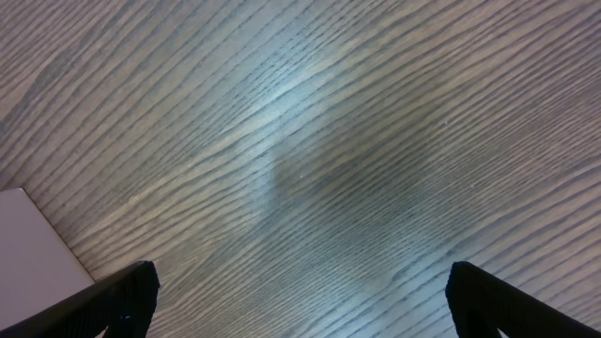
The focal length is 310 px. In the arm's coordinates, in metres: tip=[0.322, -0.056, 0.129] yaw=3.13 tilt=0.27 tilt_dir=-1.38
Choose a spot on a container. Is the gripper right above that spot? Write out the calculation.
Container: pixel (27, 253)
Spot straight below the gripper: (308, 184)
Gap right in the image: about -0.206 m
Gap up in the image: about -0.051 m
Image right, in the arm's axes = (cos(yaw), sin(yaw)) = (cos(3.13), sin(3.13)) = (-1.000, 0.012)
Image up, in the arm's axes = (-sin(yaw), cos(yaw)) = (-0.012, -1.000)
Move = gap right * image right + gap up * image up = -0.206 * (-1.000, 0.012) + (-0.051) * (-0.012, -1.000) = (0.207, 0.049) m
Target = tip + move = (0.322, -0.056) + (0.207, 0.049) = (0.529, -0.007) m
Length of the move = sqrt(0.207^2 + 0.049^2) = 0.213 m
Lined up (within 0.02 m)? 0.213 >= 0.02, so no
